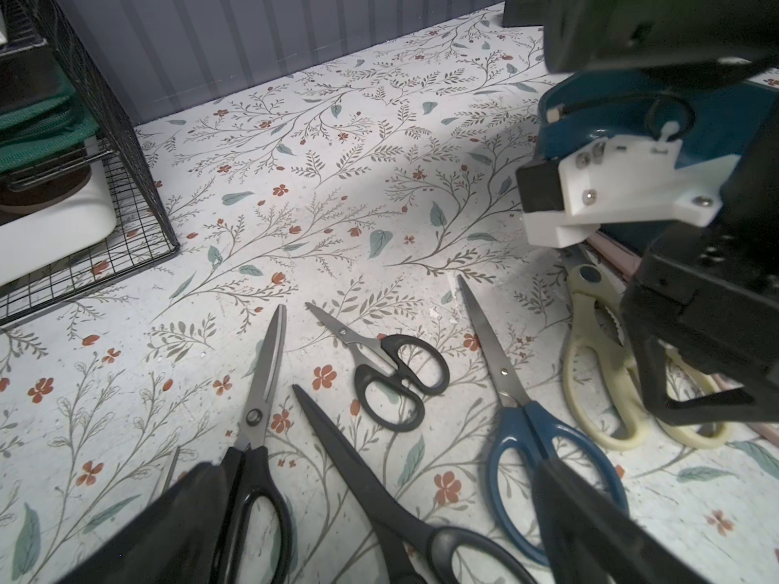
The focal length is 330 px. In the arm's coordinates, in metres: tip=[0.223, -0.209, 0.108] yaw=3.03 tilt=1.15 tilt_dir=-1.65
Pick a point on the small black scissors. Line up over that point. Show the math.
Small black scissors: pixel (386, 347)
Going straight down, the gripper lands at: (388, 517)
Error right in the picture ≈ 0.001 m
Error up in the picture ≈ 0.093 m
Picture right, in the arm's axes = (cos(yaw), sin(yaw)) = (cos(3.03), sin(3.03)) = (-0.994, 0.111)
Picture up, in the arm's axes = (-sin(yaw), cos(yaw)) = (-0.111, -0.994)
Move = error right × picture right + error up × picture up = 0.001 × (-0.994, 0.111) + 0.093 × (-0.111, -0.994) = (-0.011, -0.092) m
New position = tip + move = (0.223, -0.209) + (-0.011, -0.092) = (0.212, -0.301) m
Distance to move = √((-0.011)² + (-0.092)²) = 0.093 m
Lined up to begin with (within 0.02 m)? 0.093 ≥ 0.02, so no
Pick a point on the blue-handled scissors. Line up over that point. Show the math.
Blue-handled scissors: pixel (529, 428)
Going straight down, the gripper lands at: (388, 517)
Error right in the picture ≈ 0.080 m
Error up in the picture ≈ 0.039 m
Picture right, in the arm's axes = (cos(yaw), sin(yaw)) = (cos(3.03), sin(3.03)) = (-0.994, 0.111)
Picture up, in the arm's axes = (-sin(yaw), cos(yaw)) = (-0.111, -0.994)
Move = error right × picture right + error up × picture up = 0.080 × (-0.994, 0.111) + 0.039 × (-0.111, -0.994) = (-0.084, -0.030) m
New position = tip + move = (0.223, -0.209) + (-0.084, -0.030) = (0.139, -0.239) m
Distance to move = √((-0.084)² + (-0.030)²) = 0.089 m
Lined up to begin with (within 0.02 m)? 0.089 ≥ 0.02, so no
